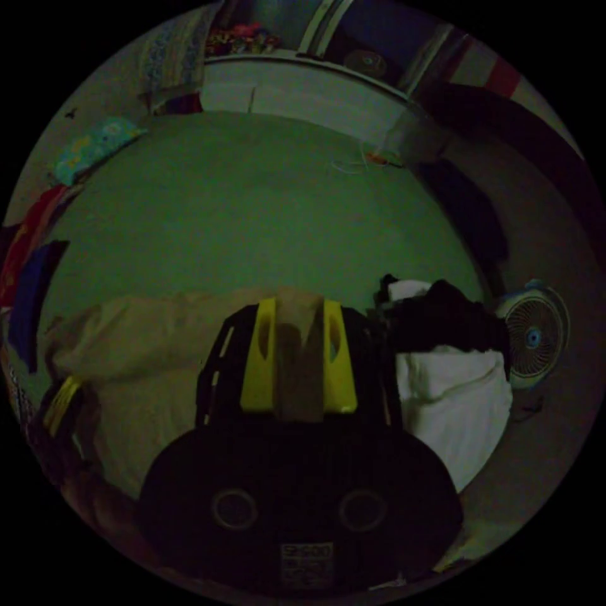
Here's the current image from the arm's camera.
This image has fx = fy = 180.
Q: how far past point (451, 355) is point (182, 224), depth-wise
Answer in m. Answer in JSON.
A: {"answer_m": 0.170}
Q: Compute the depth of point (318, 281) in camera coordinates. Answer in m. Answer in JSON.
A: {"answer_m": 0.339}
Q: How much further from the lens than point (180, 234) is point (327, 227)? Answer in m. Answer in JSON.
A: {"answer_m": 0.103}
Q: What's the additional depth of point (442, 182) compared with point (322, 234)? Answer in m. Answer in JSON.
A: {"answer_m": 0.377}
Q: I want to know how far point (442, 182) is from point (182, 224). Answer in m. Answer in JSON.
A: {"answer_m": 1.411}
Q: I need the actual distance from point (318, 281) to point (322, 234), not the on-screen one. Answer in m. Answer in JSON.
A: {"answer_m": 0.129}
